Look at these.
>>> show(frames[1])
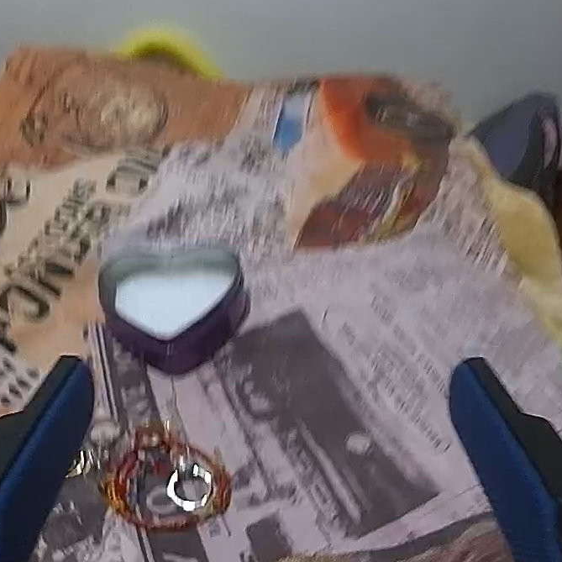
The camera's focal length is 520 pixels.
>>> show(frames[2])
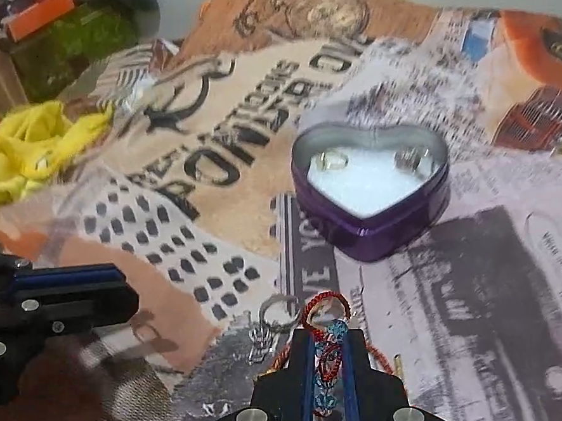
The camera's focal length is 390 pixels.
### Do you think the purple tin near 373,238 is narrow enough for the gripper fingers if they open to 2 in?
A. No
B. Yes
A

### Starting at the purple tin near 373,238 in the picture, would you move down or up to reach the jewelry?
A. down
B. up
B

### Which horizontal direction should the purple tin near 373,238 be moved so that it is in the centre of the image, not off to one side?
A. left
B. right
A

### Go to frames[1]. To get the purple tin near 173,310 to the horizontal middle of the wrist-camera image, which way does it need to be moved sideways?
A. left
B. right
B

